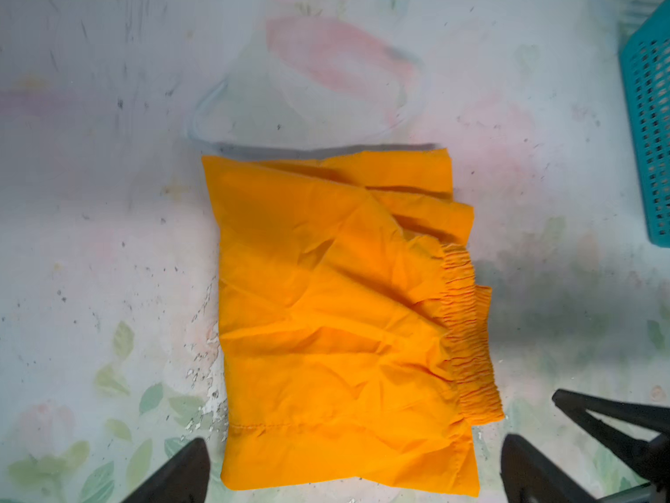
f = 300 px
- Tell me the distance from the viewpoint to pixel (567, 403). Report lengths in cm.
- 21 cm.
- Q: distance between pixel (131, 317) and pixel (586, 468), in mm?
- 564 mm.
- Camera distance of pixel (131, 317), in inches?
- 11 in.
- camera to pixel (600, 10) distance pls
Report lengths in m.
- 0.45 m.
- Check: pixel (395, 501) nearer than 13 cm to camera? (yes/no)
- No.
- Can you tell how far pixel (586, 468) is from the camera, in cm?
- 35 cm.
